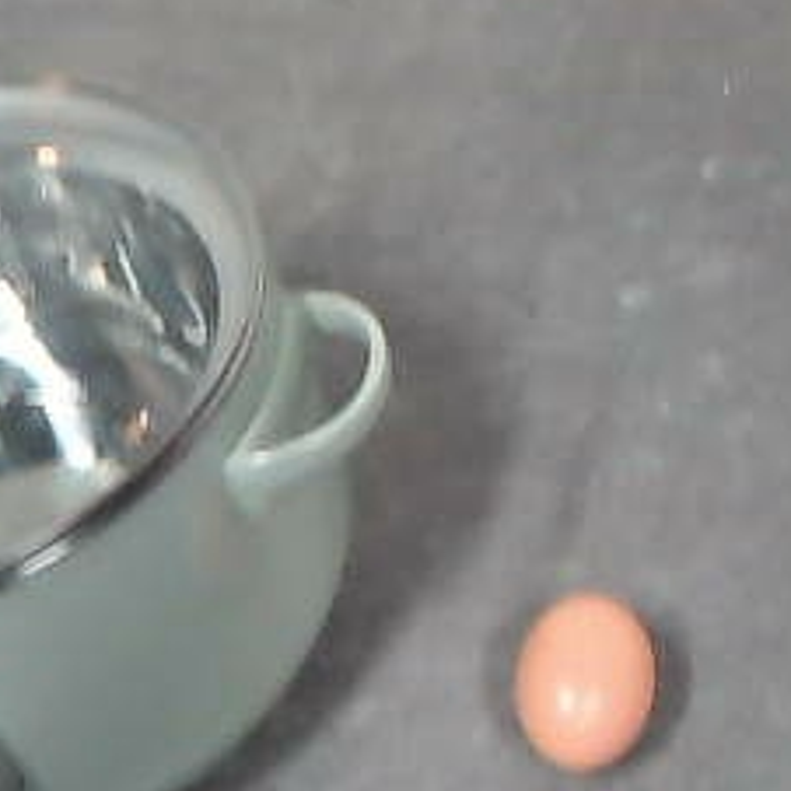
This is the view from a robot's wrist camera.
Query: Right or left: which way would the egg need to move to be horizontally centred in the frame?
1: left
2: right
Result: 1
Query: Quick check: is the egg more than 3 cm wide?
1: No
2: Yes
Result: 2
